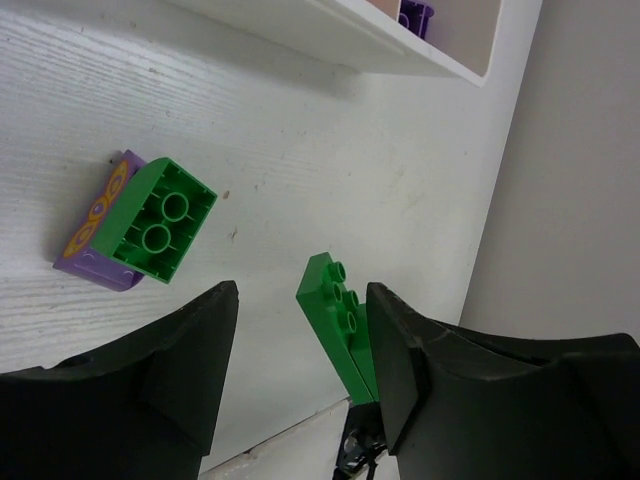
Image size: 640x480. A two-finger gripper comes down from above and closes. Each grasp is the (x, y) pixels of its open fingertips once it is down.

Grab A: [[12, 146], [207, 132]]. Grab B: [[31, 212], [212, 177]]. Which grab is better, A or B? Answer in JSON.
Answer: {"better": "B", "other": "slips"}

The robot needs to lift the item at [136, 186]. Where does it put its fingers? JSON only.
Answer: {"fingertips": [[40, 181], [183, 267]]}

